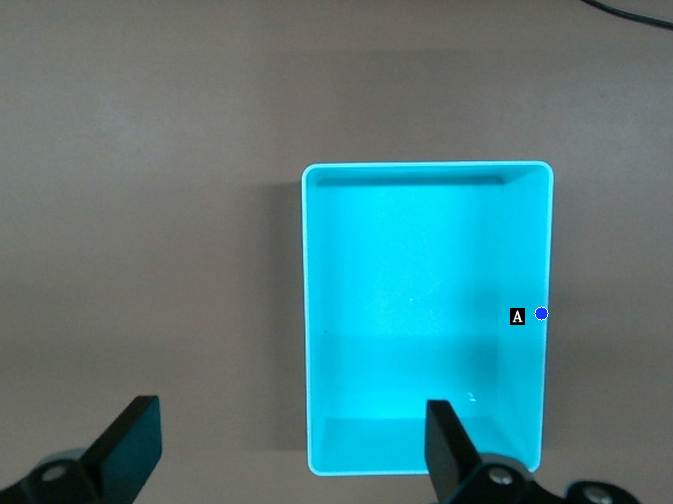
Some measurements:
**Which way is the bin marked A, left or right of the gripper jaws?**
right

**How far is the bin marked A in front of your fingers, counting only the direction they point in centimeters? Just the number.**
28.2

